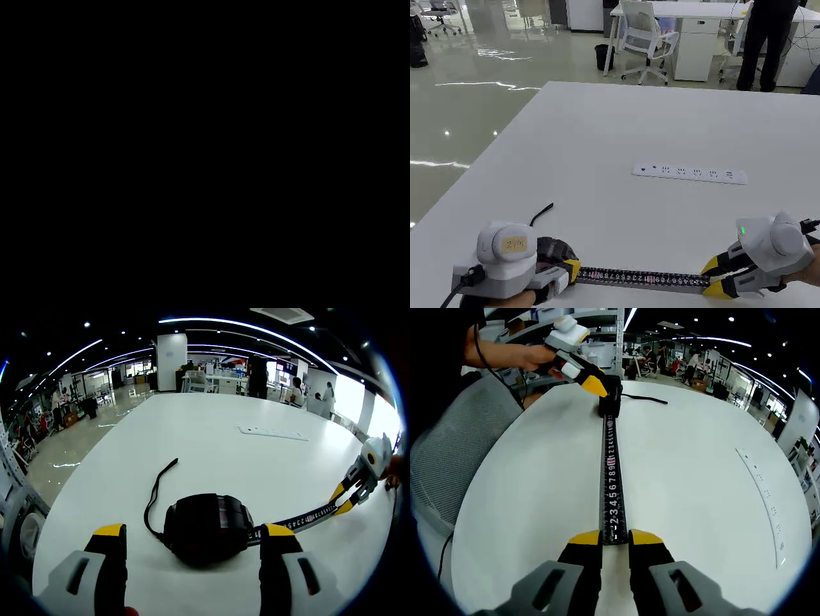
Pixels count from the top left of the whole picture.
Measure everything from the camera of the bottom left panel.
Please identify which of the spot at (116, 399) and the chunky black tape measure case seen at (207, 526) is nearest the camera.
Answer: the chunky black tape measure case seen at (207, 526)
The spot at (283, 447) is how far from the camera?
Answer: 0.33m
So how far away from us is the spot at (116, 400) in this picture?
Answer: 3.78m
The spot at (125, 403) — depth?
Answer: 3.41m
